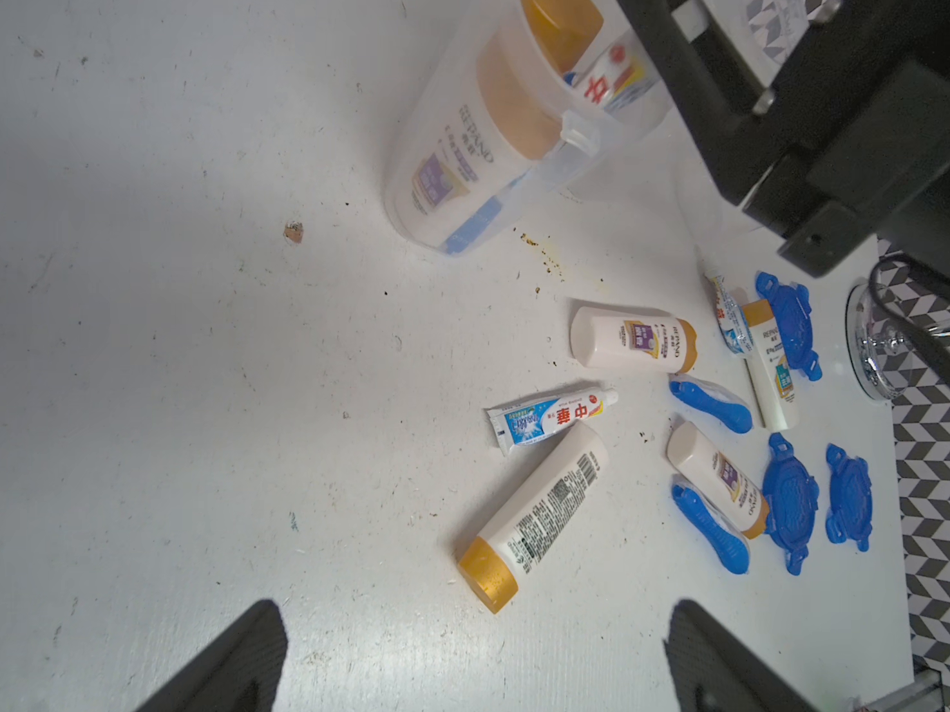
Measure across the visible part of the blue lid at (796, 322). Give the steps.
Real size ≈ 12.1 cm
Opposite edges: (777, 279), (820, 378)
Size in pixels = √((820 - 777)² + (378 - 279)²) = 108 px
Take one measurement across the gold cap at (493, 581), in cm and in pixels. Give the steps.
Real size ≈ 3.4 cm
Opposite edges: (466, 551), (509, 599)
Size in pixels = √((509 - 466)² + (599 - 551)²) = 64 px
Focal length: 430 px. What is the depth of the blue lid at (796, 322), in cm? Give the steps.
Depth = focal length × real size / size in pixels = 430 × 12.1 / 108 = 48.2 cm
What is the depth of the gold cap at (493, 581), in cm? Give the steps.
Depth = focal length × real size / size in pixels = 430 × 3.4 / 64 = 22.8 cm
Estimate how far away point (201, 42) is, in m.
0.22
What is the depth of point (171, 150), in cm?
20.9
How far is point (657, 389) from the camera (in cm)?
36.2
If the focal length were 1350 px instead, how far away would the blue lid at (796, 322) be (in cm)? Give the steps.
Depth = focal length × real size / size in pixels = 1350 × 12.1 / 108 = 151.2 cm
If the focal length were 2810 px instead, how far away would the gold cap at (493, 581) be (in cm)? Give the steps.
Depth = focal length × real size / size in pixels = 2810 × 3.4 / 64 = 149.3 cm
